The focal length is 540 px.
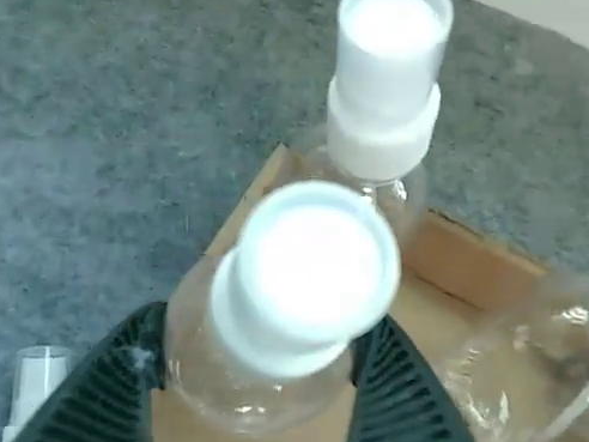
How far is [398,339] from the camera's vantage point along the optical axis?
10.7 cm

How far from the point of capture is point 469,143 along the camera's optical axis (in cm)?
26.6

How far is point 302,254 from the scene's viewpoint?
6.1cm

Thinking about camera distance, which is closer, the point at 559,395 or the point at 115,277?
the point at 559,395

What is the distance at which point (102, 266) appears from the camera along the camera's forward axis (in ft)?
0.692

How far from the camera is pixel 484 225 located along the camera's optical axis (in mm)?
246

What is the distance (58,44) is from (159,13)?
0.053m

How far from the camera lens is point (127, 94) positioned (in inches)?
9.85

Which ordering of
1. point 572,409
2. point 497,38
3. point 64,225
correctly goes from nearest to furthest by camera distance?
point 572,409 → point 64,225 → point 497,38

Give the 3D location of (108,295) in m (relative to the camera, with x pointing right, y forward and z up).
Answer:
(-0.072, 0.206, -0.029)

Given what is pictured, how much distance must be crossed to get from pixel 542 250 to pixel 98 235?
0.628ft

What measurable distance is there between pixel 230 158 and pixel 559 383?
15.8 cm

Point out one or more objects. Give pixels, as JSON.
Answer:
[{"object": "upright clear bottle", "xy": [241, 388]}]

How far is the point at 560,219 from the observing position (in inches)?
9.96

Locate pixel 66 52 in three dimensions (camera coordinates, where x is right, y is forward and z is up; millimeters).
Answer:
(-110, 256, 81)

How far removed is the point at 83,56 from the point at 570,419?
244mm

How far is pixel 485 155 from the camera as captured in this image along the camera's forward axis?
26.4 centimetres

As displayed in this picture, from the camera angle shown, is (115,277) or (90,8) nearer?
(115,277)
